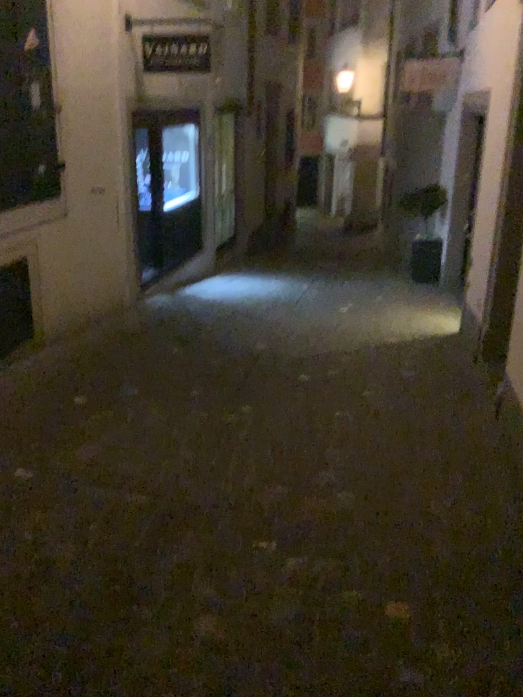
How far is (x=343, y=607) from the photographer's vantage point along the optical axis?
234cm

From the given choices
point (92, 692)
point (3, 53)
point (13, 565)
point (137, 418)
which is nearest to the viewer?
point (92, 692)

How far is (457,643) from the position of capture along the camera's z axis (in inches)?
86.2

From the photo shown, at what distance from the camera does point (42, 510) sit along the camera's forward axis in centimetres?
292

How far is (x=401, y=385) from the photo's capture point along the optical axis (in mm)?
4425

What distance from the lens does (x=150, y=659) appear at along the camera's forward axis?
2059mm

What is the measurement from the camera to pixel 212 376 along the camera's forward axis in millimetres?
4414

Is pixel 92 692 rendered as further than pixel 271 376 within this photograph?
No

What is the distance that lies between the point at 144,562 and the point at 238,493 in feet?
2.15

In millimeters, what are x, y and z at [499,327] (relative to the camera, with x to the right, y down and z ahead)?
(1537, -136, 4508)

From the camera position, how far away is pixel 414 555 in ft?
8.78

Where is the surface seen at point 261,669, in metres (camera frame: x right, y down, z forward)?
(0.00, 0.93, 2.01)

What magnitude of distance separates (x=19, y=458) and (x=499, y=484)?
7.57ft

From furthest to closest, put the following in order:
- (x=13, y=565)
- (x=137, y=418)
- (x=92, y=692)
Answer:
(x=137, y=418), (x=13, y=565), (x=92, y=692)

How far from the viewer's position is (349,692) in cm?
198

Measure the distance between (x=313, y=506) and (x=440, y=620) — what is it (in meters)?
0.86

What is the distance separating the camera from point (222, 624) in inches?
89.0

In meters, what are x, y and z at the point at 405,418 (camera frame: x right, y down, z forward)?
(0.83, 0.41, 4.05)

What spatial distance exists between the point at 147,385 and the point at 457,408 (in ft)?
6.12

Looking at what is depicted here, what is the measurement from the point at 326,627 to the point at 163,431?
1.79 metres

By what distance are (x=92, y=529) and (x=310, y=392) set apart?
185 cm

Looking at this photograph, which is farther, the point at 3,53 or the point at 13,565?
the point at 3,53
